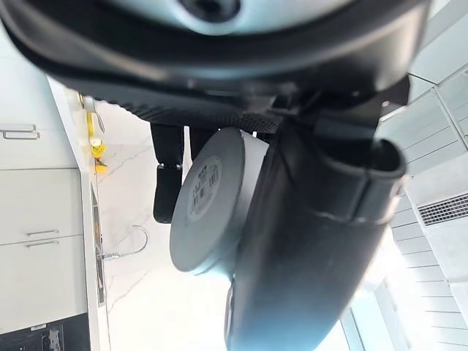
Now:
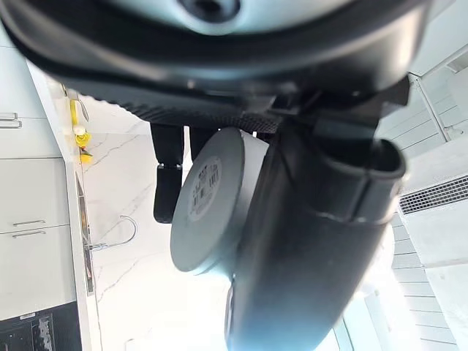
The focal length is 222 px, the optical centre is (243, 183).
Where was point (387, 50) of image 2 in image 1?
on the gripper
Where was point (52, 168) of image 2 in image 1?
[68, 178]
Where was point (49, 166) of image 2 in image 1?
[65, 176]
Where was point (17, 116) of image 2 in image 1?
[36, 128]
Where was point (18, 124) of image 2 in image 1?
[36, 135]
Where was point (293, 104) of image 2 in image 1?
on the gripper
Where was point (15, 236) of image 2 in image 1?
[29, 246]
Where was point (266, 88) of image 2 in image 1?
on the gripper
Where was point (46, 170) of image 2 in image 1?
[62, 180]
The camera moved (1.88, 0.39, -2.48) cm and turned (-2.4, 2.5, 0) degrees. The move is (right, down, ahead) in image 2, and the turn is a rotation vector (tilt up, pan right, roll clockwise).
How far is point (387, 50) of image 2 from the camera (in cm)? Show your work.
Match in image 1: it moves with the camera, so can't triangulate
Depth ~ 4.5 cm
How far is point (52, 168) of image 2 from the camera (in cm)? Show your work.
Match in image 1: (68, 178)
Lens distortion: small
Without the rotation = (68, 178) rotated by (2.4, -2.5, 0) degrees = (51, 168)
Parallax in x = 51 - 52 = -1 px, too small to triangulate
Depth ~ 133.4 cm
